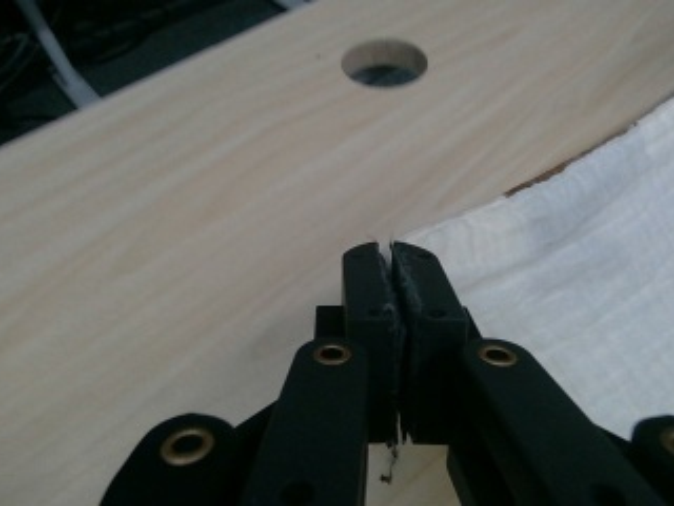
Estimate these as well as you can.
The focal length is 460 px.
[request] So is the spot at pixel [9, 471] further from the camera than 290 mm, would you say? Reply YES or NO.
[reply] NO.
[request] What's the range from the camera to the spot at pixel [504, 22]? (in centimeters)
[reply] 28.0 cm.
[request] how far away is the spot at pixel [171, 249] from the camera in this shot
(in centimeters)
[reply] 19.4 cm.
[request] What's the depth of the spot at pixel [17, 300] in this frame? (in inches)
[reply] 7.2 in.
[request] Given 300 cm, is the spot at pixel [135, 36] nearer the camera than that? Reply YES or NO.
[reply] YES.
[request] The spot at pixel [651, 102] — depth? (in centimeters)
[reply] 23.2 cm.
